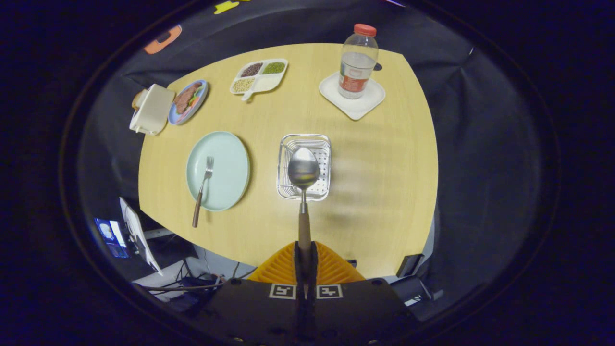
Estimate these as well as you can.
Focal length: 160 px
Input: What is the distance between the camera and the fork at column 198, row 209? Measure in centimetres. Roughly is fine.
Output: approximately 28 centimetres
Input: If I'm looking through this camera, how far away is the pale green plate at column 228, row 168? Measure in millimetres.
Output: approximately 316 millimetres
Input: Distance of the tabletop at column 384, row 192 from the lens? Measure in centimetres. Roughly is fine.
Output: approximately 28 centimetres
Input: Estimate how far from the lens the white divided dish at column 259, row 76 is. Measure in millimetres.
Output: approximately 325 millimetres
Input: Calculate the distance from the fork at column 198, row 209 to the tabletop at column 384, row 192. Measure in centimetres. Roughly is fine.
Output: approximately 41 centimetres
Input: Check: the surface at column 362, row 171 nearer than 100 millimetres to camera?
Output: no
